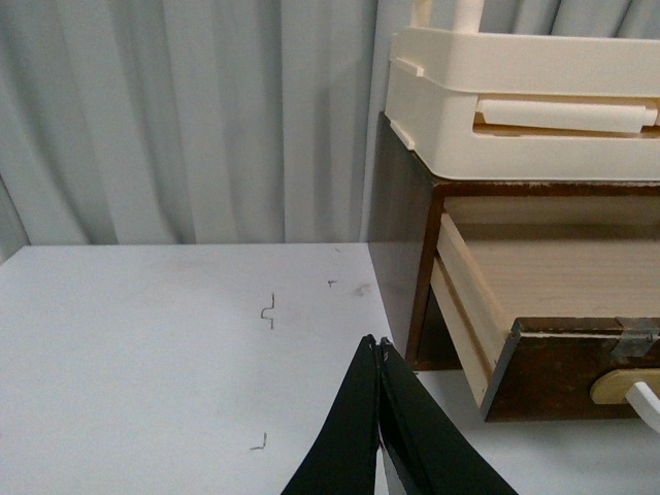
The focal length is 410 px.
Could you estimate how far the drawer located at column 562, row 371 is from the camera? Reply in plain English.
Approximately 22.2 centimetres.
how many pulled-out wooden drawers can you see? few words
Just one
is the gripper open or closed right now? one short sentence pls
The gripper looks closed, with its two dark fingers together.
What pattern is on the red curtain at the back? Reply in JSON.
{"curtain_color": "light grey", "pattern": "none, plain with vertical folds", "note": "the curtain isn't red"}
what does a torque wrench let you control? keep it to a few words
How tightly a fastener is turned
